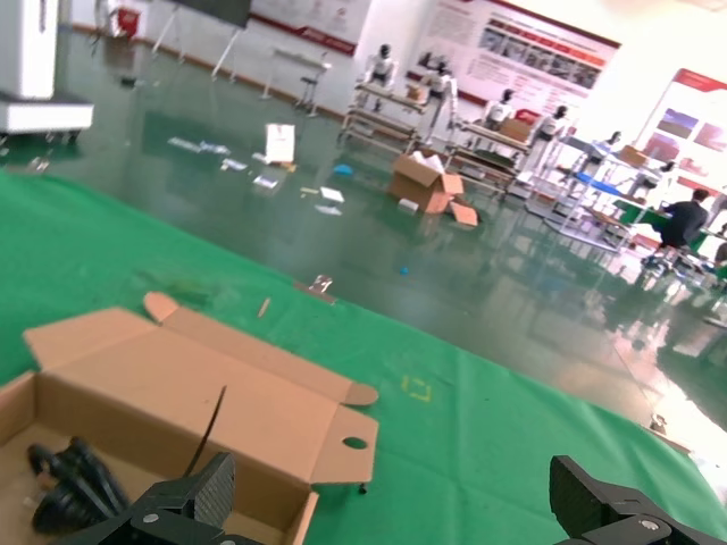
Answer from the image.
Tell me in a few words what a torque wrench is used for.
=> Tightening bolts to a set torque
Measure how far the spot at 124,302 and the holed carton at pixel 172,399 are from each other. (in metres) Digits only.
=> 0.21
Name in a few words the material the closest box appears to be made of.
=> Brown corrugated cardboard
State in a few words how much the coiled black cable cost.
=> Can't tell from the photo
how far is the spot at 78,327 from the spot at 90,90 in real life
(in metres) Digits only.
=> 4.91
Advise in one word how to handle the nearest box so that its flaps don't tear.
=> Gently
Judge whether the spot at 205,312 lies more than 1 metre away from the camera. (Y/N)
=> N.
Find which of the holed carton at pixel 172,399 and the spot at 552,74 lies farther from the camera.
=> spot at 552,74
